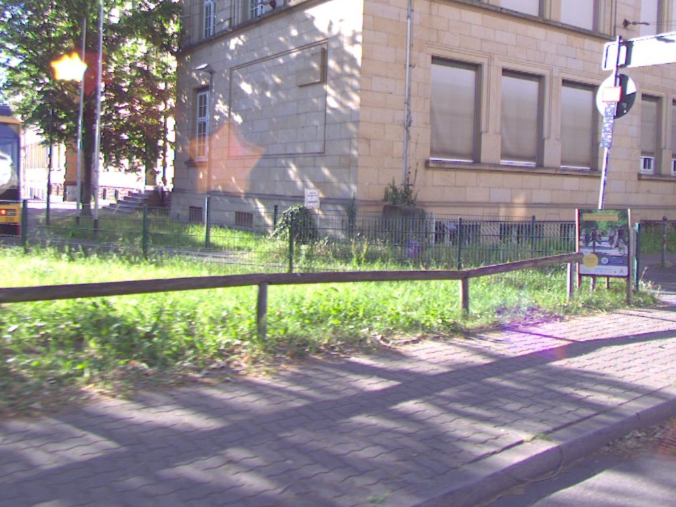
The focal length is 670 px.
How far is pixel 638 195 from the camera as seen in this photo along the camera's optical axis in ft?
70.5

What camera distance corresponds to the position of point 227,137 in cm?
2080

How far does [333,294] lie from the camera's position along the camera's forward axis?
24.5 ft

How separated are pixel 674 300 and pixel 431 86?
8.32 meters

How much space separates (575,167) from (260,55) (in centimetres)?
976

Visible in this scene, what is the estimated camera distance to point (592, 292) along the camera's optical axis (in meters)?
9.14

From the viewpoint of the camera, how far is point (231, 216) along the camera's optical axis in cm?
2050

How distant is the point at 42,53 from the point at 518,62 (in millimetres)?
18333

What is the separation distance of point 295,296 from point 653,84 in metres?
18.7

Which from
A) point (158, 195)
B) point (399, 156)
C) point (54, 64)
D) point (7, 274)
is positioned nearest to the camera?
point (7, 274)

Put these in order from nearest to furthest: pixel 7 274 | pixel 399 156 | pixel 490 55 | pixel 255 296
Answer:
pixel 255 296 < pixel 7 274 < pixel 399 156 < pixel 490 55

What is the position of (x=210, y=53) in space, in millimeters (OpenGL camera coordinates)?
(-4280, 6462, -21794)

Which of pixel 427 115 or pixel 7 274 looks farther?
pixel 427 115

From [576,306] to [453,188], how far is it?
29.0 ft

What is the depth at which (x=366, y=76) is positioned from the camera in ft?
49.3

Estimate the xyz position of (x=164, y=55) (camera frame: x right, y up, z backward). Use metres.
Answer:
(-6.90, 7.54, -25.67)

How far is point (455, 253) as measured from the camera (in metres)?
13.8

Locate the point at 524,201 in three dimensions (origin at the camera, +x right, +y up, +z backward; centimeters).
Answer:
(515, 140, -1844)

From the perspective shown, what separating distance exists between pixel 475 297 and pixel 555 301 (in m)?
1.11

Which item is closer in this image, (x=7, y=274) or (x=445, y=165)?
(x=7, y=274)

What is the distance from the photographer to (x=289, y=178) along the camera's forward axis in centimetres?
1776

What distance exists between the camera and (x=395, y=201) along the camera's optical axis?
51.8 feet

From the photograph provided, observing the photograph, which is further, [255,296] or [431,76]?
[431,76]
